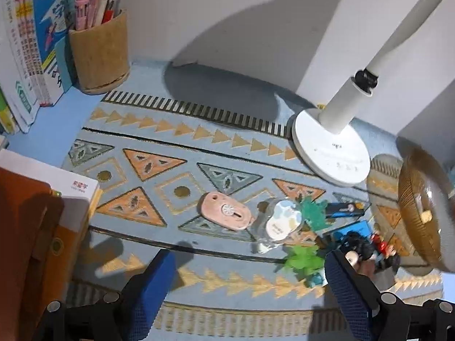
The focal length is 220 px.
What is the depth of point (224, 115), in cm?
32.7
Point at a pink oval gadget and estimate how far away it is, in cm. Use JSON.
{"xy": [221, 209], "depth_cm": 24.6}
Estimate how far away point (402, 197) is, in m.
0.313
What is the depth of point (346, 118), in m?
0.331
